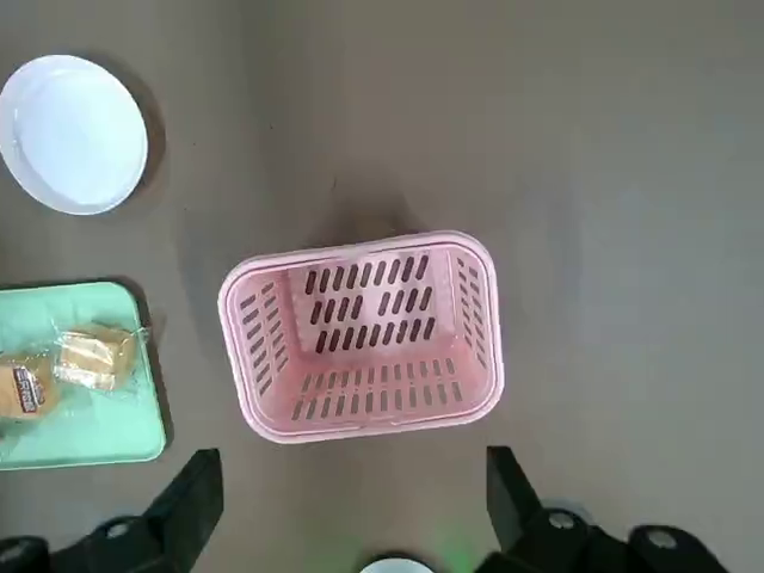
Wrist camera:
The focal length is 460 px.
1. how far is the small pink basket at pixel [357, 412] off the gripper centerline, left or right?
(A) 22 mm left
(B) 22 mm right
(A) 22 mm left
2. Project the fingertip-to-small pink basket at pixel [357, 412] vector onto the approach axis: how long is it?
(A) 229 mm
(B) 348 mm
(B) 348 mm
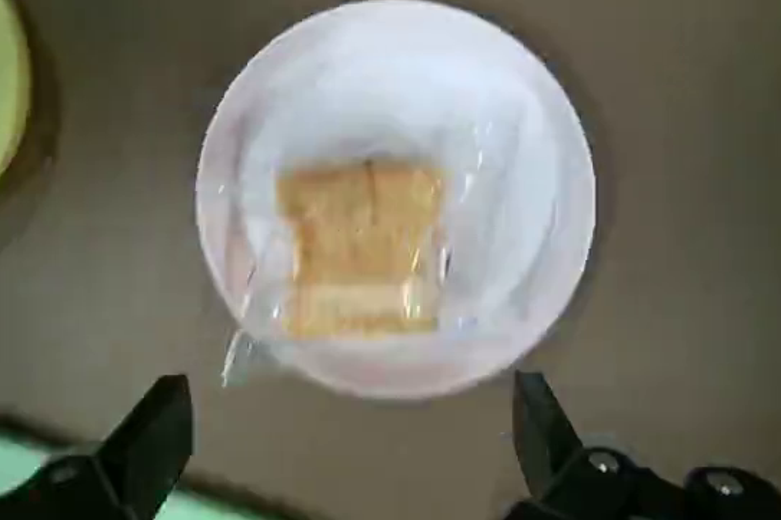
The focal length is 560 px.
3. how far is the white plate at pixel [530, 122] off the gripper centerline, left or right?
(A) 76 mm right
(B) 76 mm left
(A) 76 mm right
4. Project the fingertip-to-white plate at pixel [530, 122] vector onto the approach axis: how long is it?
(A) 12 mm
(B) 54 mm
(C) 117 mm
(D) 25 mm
(C) 117 mm
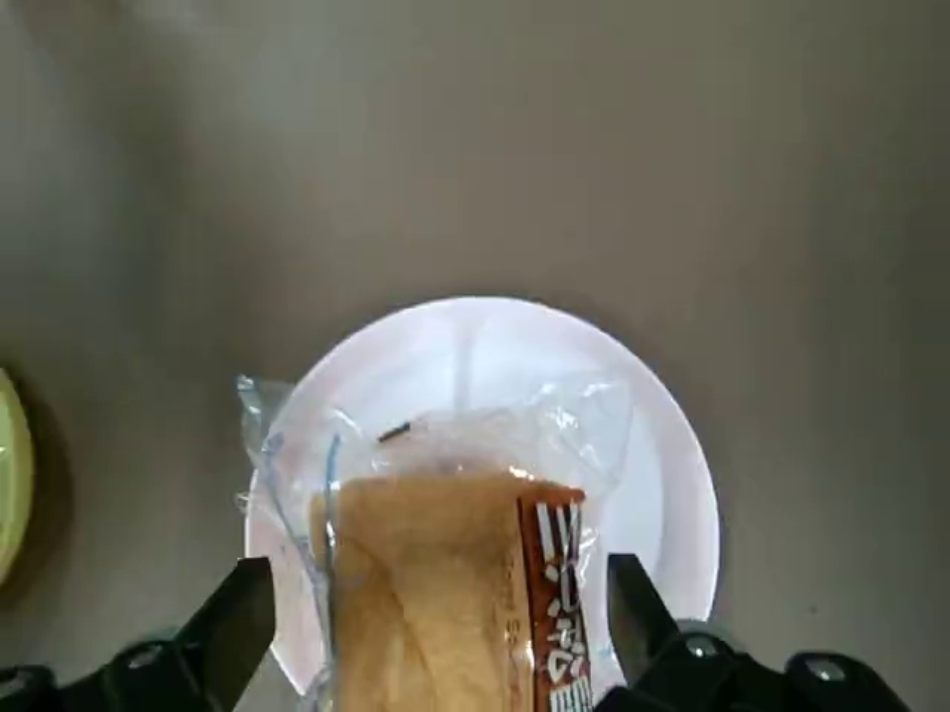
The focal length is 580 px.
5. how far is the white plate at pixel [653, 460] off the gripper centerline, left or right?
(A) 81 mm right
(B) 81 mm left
(A) 81 mm right
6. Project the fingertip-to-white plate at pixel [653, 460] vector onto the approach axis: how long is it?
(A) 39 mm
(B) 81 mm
(B) 81 mm
